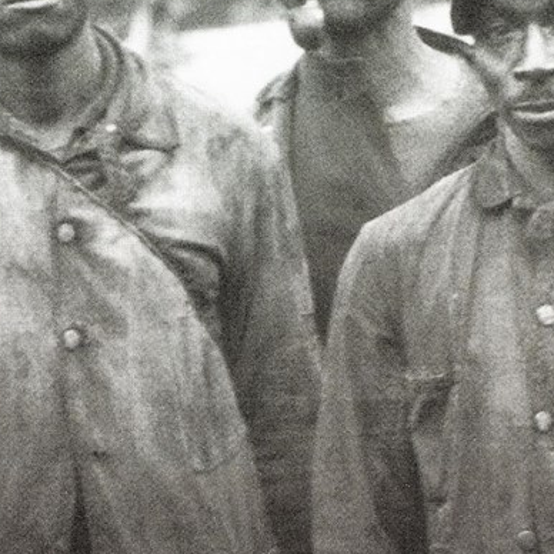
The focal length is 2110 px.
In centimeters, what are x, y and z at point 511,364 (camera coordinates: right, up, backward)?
(42, -16, -373)

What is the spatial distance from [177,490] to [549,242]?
2.96 feet

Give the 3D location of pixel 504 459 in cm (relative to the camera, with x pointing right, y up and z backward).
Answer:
(40, -32, -370)

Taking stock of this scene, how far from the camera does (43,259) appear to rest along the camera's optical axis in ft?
13.6

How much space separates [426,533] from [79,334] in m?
0.78

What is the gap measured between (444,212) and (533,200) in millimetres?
180

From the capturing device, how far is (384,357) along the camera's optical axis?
12.7 ft

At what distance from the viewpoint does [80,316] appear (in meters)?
4.12

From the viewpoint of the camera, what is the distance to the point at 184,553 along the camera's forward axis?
4.12m

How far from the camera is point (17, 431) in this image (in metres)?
4.08

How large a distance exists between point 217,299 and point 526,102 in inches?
32.3

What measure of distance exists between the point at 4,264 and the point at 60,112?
35 cm

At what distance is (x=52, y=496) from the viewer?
4.08 m

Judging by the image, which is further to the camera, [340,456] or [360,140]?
[360,140]

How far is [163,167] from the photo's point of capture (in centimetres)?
424

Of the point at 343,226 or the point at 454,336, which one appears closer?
the point at 454,336

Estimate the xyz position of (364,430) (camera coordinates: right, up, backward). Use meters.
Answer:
(0.16, -0.28, -3.87)

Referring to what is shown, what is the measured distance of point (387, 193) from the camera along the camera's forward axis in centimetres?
463

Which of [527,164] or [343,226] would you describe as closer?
[527,164]

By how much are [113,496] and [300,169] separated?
996 mm

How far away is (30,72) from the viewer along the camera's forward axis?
422 cm
